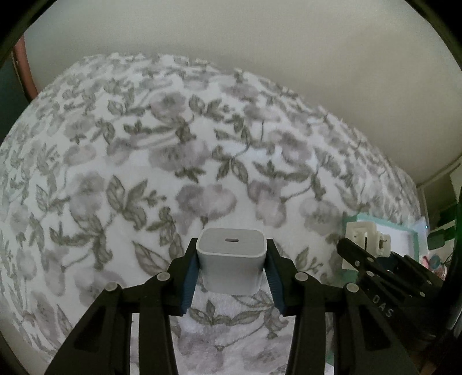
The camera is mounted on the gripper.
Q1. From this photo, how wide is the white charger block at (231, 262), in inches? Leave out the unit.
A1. 1.6

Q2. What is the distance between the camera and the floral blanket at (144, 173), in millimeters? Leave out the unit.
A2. 200

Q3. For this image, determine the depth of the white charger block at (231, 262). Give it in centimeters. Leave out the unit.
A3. 10.1

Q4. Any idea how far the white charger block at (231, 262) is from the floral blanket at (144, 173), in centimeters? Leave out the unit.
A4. 16.0

